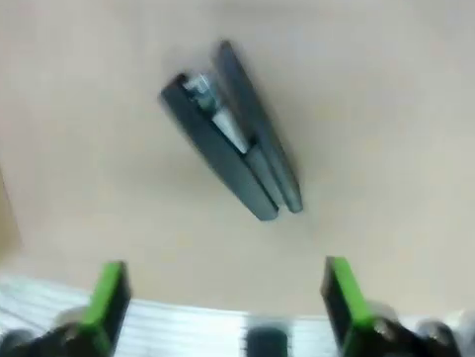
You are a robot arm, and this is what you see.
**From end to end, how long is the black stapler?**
The overall length of the black stapler works out to 0.108m.

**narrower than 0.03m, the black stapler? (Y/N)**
N

